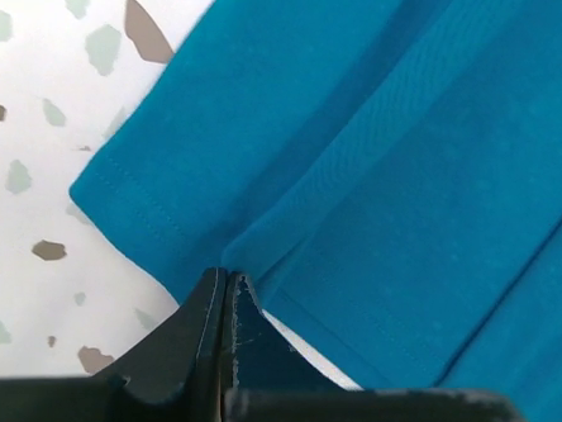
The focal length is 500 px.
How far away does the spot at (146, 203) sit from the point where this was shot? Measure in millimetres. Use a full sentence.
The spot at (146, 203) lies at roughly 188 millimeters from the camera.
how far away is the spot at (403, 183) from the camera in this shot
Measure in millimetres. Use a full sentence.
The image puts the spot at (403, 183) at a depth of 190 millimeters.
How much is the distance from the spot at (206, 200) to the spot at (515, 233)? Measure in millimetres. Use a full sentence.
The straight-line distance between the spot at (206, 200) and the spot at (515, 233) is 119 millimeters.
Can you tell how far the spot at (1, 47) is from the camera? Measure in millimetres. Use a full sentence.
Looking through the camera, the spot at (1, 47) is about 179 millimeters away.
